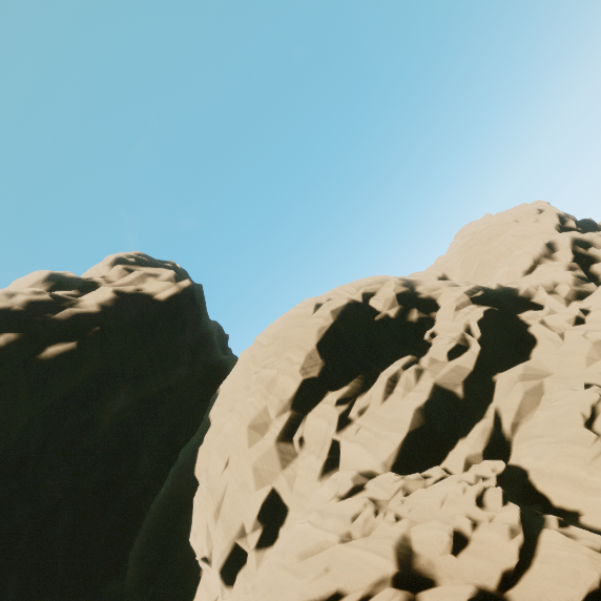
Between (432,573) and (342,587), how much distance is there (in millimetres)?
1913

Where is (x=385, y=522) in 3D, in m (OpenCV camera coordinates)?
(2.19, 5.74, 8.81)

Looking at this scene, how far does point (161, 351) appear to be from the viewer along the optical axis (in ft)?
91.0

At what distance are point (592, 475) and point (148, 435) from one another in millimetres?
24702

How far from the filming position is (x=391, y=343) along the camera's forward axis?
17630 millimetres

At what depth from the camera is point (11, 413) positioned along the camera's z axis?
1969 cm

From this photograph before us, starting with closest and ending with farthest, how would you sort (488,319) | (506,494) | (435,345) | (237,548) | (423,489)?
1. (506,494)
2. (423,489)
3. (237,548)
4. (435,345)
5. (488,319)

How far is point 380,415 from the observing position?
508 inches

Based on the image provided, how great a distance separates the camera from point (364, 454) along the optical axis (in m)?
11.8

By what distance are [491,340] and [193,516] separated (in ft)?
53.1

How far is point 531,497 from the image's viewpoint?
9.54 m

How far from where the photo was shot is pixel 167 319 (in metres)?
30.0

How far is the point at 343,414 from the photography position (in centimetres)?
1340

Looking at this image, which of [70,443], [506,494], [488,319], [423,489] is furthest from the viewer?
[70,443]

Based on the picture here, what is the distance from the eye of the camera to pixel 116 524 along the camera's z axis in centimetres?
1909

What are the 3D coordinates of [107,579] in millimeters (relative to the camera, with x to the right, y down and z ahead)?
(-9476, 13720, 16860)

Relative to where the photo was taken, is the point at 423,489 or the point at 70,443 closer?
the point at 423,489

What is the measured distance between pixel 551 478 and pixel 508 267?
19.4 metres

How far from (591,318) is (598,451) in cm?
1136

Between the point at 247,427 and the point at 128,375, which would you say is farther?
the point at 128,375

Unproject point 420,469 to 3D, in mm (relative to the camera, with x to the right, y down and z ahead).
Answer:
(4109, 5760, 11589)

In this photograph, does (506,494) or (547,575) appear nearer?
(547,575)

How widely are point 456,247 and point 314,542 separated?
41.1 m
